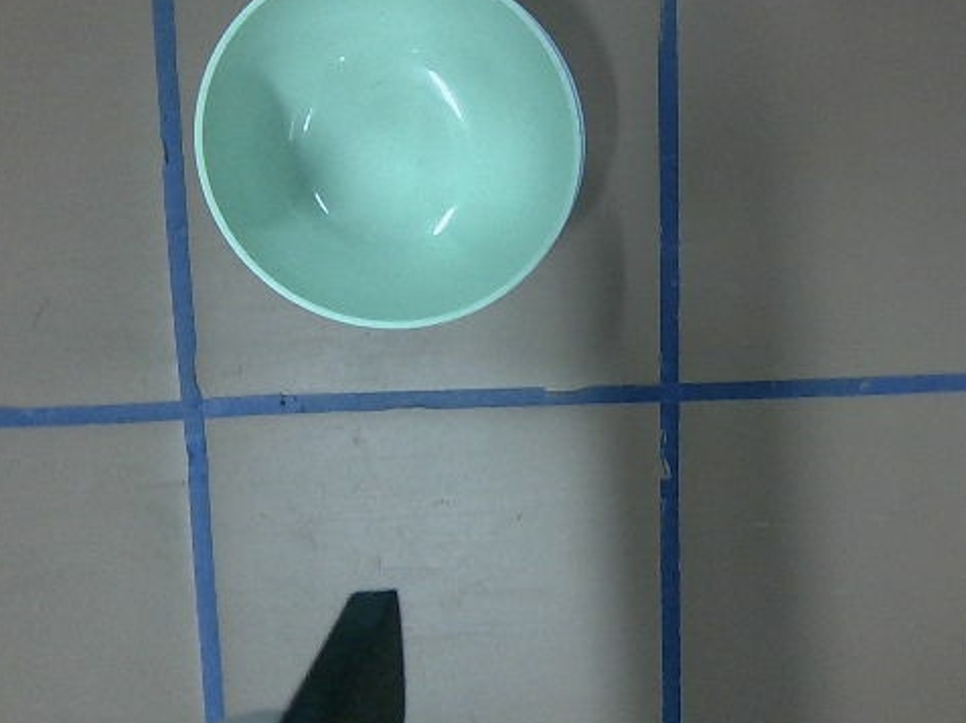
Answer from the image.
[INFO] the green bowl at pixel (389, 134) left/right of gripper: Left.
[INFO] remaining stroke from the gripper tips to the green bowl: 299 millimeters.
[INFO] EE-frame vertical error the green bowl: Up: 89 millimeters.
